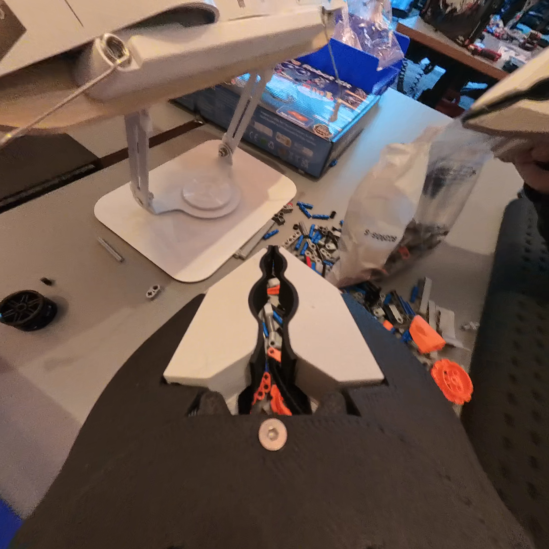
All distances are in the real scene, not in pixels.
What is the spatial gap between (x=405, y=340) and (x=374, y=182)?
0.174 m

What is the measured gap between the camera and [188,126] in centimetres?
38.0

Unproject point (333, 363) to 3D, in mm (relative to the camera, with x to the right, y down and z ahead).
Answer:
(18, 26, 68)

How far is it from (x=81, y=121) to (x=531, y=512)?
39.6 cm

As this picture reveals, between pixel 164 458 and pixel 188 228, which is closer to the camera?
pixel 164 458

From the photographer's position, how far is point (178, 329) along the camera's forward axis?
0.259 feet

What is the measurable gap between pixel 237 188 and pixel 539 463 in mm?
410

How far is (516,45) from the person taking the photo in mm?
1426

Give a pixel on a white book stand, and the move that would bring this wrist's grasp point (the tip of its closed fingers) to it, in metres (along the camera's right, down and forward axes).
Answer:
[193, 225], offset (-0.098, -0.043, 0.126)

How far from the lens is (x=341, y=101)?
1.272ft

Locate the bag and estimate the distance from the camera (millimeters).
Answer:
[395,214], 167 millimeters

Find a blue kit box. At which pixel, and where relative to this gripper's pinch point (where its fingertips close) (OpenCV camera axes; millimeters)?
(297, 118), offset (33, -210, 182)

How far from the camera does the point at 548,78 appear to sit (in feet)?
0.448

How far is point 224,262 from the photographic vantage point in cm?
26.2

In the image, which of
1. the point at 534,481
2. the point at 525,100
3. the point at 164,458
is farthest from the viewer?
the point at 534,481

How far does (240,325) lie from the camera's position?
8.0cm

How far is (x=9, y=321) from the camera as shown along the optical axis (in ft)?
0.603

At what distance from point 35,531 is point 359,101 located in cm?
53.6

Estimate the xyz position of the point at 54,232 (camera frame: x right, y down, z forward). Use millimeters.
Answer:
(-235, -44, 246)

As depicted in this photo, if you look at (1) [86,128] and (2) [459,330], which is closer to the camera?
(2) [459,330]
